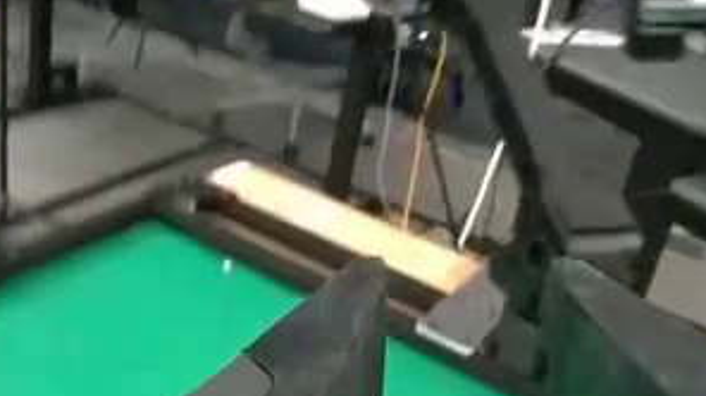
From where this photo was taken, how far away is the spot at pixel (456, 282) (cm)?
73.2 centimetres.
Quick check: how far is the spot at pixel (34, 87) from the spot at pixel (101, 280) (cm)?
280.2 centimetres.
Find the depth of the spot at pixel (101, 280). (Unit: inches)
25.5 inches.
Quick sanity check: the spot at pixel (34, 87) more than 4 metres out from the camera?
No.
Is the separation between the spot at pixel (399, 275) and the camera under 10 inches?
No.
